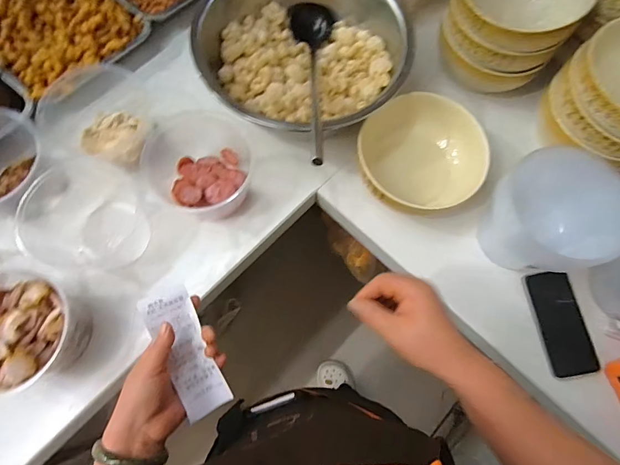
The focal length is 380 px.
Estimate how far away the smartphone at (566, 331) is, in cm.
59.2
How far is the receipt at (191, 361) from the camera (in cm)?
43.8
